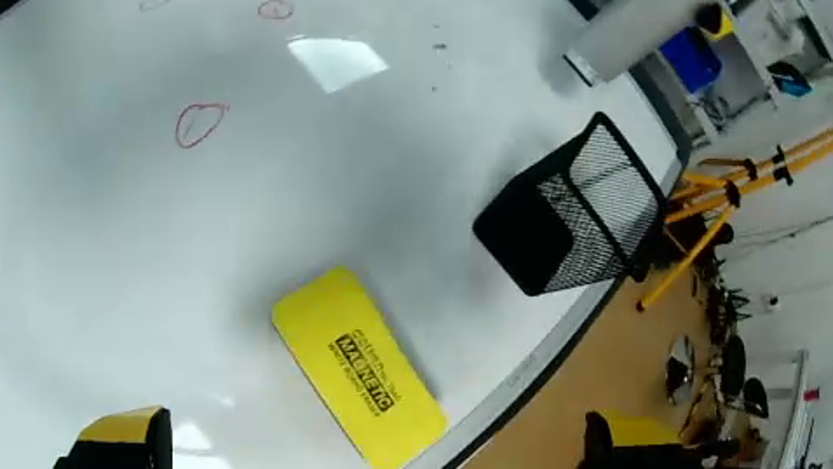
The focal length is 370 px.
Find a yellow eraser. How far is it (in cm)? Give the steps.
Pixel: (331, 328)
Edge pixels: (321, 396), (399, 346)
Span in pixels = √((399 - 321)² + (396 - 346)²) = 93 px
Physical span ≈ 4.8 cm
Distance = focal length × physical span / span in pixels = 370 × 4.8 / 93 = 19.1 cm
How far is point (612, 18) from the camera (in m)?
0.203
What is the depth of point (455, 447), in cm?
21.1
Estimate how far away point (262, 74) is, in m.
0.230
